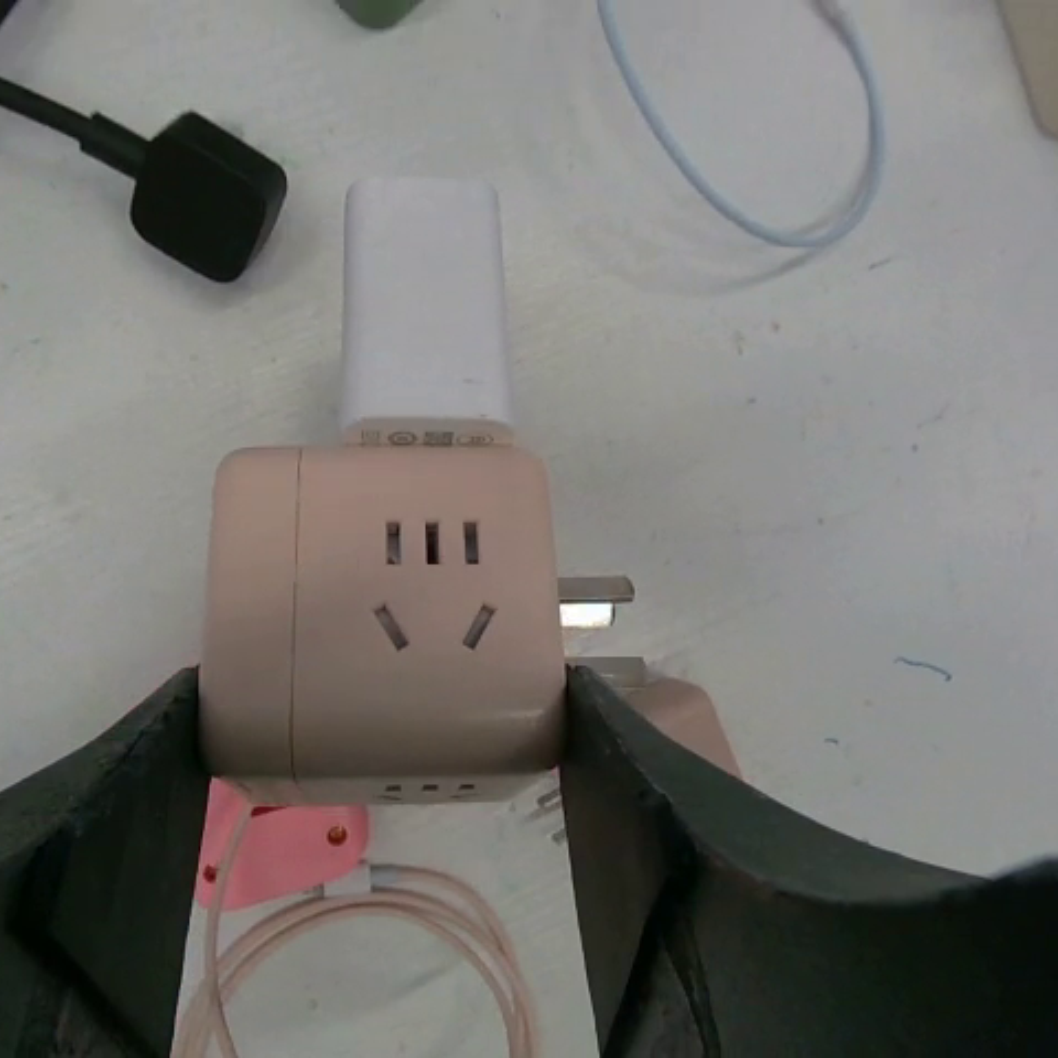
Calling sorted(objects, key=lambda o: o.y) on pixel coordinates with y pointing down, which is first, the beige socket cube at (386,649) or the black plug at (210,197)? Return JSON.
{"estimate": "the black plug"}
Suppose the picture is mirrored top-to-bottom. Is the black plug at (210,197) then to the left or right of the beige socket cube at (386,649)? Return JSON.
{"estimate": "left"}
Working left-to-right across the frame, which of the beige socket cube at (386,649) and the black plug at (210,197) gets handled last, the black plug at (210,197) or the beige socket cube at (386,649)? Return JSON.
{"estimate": "the beige socket cube"}
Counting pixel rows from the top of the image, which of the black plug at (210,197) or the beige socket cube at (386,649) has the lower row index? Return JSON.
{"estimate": "the black plug"}
